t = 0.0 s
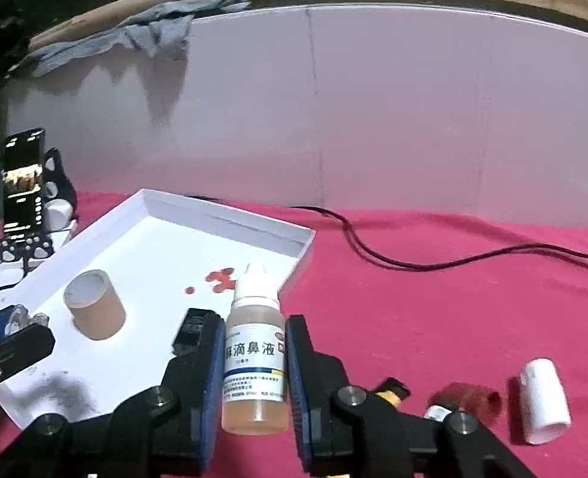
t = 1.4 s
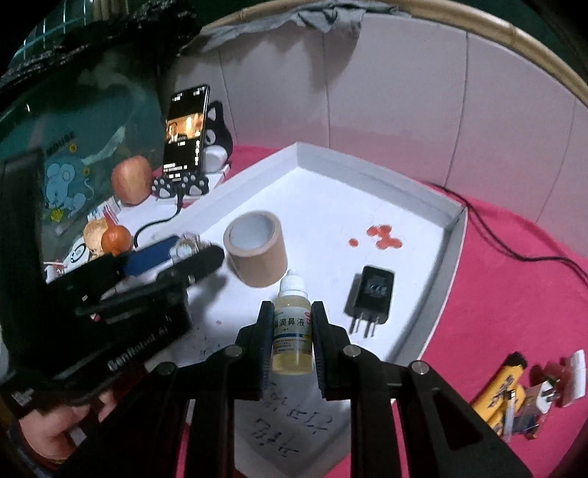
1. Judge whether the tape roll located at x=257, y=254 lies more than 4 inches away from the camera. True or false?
True.
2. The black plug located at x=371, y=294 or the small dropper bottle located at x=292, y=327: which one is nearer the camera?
the small dropper bottle
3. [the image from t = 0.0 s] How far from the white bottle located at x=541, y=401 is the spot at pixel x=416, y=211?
It's about 11.0 inches.
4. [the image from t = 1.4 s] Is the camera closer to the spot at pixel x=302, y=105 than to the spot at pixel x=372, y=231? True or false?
False.
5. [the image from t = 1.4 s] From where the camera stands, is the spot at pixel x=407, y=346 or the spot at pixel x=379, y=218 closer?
The spot at pixel x=407, y=346, by the look of it.
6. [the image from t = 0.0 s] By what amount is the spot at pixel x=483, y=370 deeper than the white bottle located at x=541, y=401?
It's 2.4 inches farther away.
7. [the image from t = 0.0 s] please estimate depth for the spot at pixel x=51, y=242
Roughly 15.3 inches from the viewpoint.
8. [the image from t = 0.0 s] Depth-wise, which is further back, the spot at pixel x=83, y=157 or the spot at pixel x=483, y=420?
Probably the spot at pixel x=83, y=157.
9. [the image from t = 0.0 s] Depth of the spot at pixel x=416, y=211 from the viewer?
Its depth is about 17.1 inches.
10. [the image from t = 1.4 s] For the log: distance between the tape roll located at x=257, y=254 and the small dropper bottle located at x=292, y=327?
Straight line: 3.0 inches.
